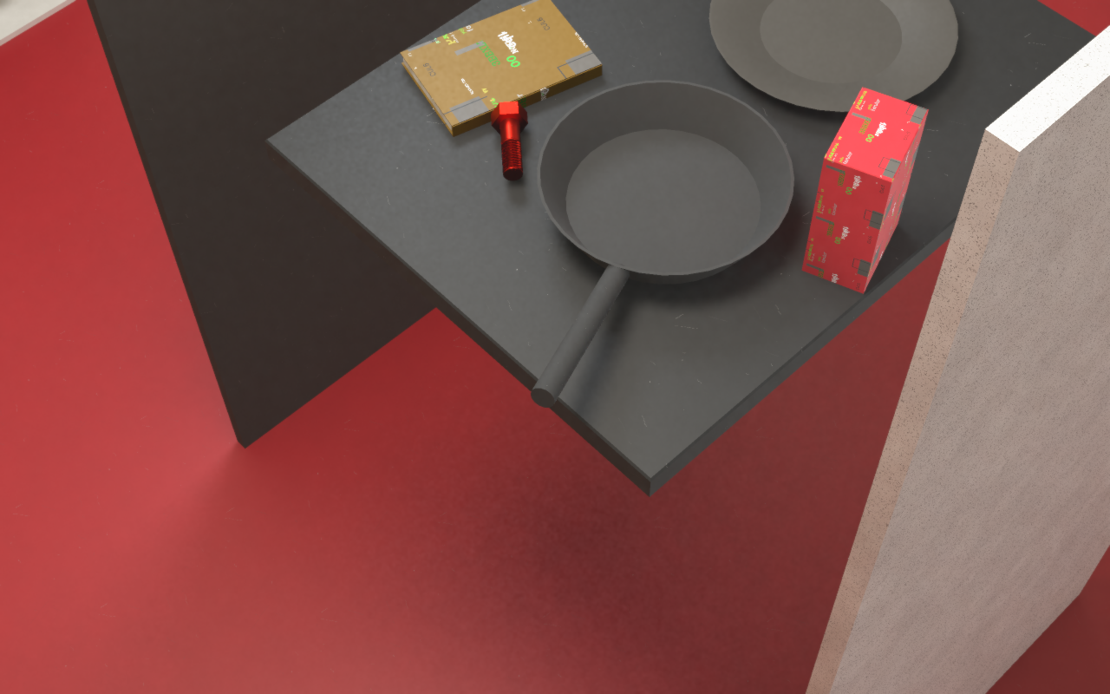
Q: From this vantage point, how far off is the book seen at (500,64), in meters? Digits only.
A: 1.57
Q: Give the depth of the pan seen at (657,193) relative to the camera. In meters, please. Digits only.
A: 1.49
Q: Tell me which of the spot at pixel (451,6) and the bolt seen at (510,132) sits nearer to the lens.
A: bolt seen at (510,132)
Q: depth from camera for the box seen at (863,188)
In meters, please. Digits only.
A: 1.32
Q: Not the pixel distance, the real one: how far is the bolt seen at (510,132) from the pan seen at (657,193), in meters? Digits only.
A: 0.16
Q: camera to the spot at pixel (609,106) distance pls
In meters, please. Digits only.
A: 1.52
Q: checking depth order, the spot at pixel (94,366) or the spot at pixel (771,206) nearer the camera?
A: spot at pixel (771,206)
